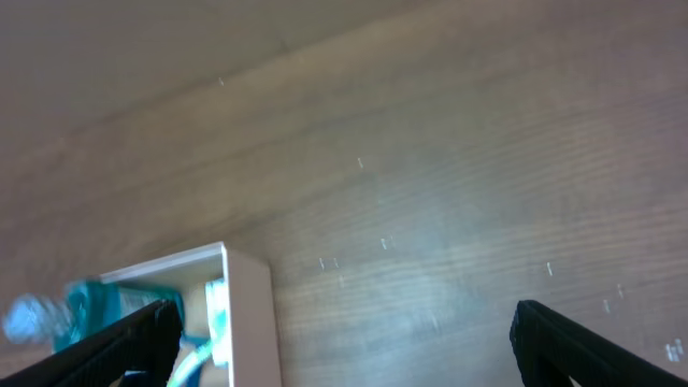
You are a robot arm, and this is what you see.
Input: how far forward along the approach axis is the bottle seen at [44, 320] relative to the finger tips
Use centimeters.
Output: 13.7
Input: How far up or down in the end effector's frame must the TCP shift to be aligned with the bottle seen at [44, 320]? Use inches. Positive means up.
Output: -5.5
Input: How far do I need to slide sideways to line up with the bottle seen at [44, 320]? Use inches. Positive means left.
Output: 9.4
